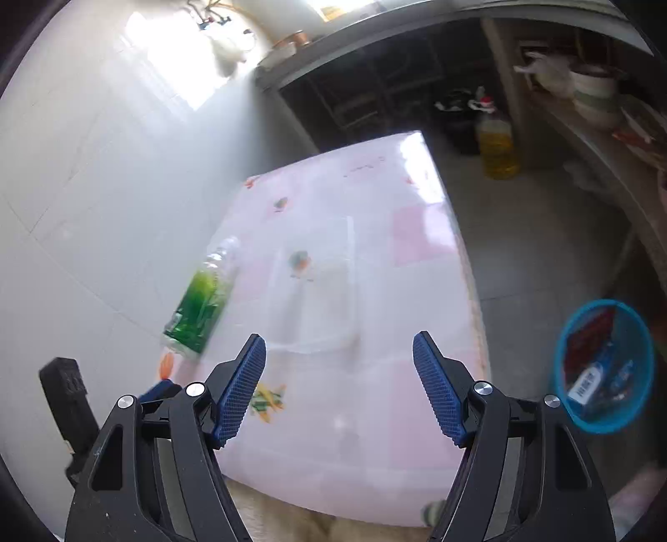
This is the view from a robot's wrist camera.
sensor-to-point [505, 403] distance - 2.5 inches
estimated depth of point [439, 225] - 10.4 inches
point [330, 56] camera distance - 30.8 inches
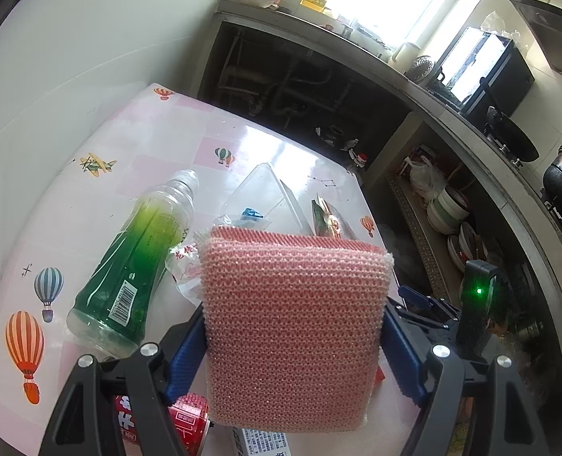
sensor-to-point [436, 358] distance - 2.4 inches
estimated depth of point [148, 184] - 12.1 inches
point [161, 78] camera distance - 23.4 inches
